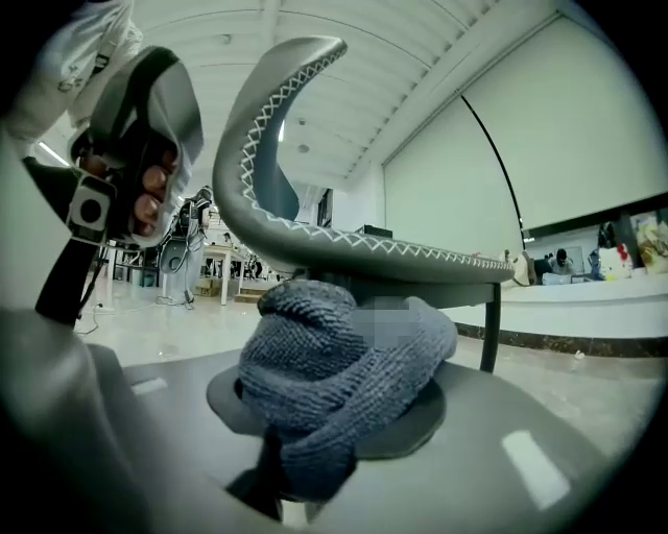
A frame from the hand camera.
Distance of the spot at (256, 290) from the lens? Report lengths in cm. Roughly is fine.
Roughly 255cm from the viewpoint.

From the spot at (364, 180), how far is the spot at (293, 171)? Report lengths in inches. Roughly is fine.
Around 65in, point to point.

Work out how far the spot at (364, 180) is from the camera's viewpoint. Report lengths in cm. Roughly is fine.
Depth: 290cm.

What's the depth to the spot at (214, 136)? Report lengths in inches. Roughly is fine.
Looks like 83in.

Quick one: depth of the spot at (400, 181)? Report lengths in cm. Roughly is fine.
That's 223cm.

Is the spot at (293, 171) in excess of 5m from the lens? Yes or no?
No

